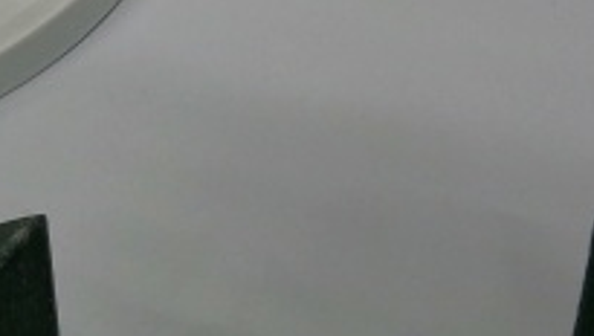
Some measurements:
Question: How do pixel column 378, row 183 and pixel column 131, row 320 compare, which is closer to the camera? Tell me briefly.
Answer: Pixel column 131, row 320 is closer.

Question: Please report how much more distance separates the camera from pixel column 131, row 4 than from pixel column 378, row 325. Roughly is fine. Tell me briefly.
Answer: 61 mm behind.

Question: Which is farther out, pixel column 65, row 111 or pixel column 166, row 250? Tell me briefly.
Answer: Pixel column 65, row 111, it's more distant.

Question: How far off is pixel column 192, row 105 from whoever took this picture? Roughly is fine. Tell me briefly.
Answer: Depth: 157 mm.

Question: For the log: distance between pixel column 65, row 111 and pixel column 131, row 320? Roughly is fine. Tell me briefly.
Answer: Looks like 62 mm.

